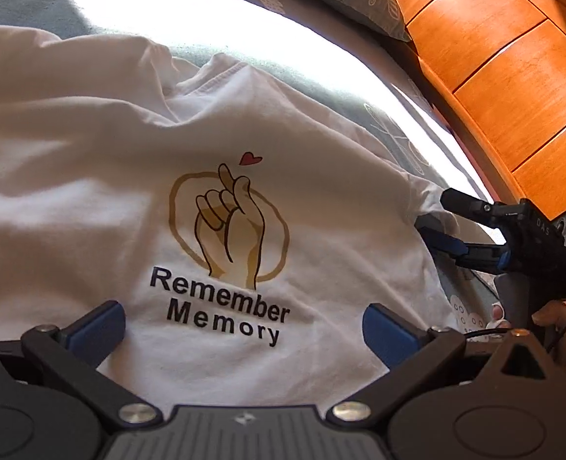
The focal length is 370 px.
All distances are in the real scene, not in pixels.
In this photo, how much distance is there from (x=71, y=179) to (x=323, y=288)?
0.518ft

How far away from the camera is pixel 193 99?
19.8cm

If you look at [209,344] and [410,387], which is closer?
[410,387]

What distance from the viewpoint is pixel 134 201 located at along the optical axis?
0.553 ft

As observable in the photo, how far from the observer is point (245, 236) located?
0.685 feet

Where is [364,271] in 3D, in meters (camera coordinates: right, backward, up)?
(0.059, -0.258, -0.030)

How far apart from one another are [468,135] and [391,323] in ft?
2.77

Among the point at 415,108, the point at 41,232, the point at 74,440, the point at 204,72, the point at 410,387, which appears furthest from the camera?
the point at 415,108

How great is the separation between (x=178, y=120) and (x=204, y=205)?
5.0cm

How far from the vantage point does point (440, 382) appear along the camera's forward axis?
7.8 cm

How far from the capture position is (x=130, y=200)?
0.17 meters

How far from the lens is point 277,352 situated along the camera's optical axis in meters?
0.18

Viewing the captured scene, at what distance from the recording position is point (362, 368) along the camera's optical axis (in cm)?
21.0

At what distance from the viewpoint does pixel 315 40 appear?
1.806 feet

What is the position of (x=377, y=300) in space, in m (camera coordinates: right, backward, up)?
(0.069, -0.257, -0.051)

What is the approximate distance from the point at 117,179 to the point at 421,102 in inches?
32.28

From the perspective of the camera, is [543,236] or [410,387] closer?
[410,387]

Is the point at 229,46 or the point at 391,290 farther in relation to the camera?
the point at 229,46

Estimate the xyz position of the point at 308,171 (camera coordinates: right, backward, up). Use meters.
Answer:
(0.019, -0.261, 0.042)

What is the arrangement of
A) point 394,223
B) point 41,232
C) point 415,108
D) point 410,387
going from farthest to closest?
1. point 415,108
2. point 394,223
3. point 41,232
4. point 410,387

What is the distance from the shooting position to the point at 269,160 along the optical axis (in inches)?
9.37

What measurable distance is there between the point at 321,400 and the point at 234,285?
77 mm

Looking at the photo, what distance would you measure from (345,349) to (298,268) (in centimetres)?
5.6
